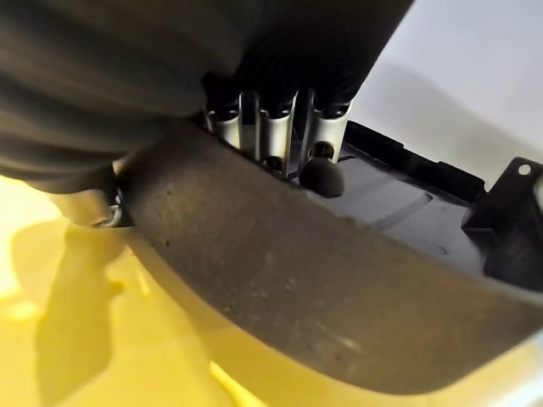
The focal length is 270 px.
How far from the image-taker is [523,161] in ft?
0.579

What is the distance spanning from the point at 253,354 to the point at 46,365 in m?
0.088

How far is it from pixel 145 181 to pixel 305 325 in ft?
0.223

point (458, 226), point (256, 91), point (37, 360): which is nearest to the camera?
point (256, 91)

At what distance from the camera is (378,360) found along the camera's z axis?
64 mm

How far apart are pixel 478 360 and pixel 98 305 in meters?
0.146

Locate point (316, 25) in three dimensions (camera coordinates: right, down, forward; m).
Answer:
(0.014, -0.046, 0.065)

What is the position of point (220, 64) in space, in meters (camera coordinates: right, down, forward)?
(-0.009, -0.035, 0.061)

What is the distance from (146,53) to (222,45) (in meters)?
0.015

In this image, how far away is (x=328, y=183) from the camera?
4.49 inches

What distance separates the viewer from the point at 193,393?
11.5cm

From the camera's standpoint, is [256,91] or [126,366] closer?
[256,91]

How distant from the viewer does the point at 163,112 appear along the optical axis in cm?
6.4

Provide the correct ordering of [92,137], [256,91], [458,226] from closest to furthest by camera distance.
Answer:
[92,137]
[256,91]
[458,226]

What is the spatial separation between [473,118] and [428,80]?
0.098 metres

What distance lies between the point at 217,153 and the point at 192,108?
0.013 m

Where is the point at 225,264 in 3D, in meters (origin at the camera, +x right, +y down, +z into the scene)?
(-0.010, 0.014, 0.077)

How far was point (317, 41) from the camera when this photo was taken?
0.230 ft

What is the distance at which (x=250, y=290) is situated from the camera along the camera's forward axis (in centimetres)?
7.4

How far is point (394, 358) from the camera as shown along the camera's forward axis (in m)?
0.063

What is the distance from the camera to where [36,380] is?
0.348 ft

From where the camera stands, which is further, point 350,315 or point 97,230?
point 97,230

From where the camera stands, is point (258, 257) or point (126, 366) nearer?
point (258, 257)
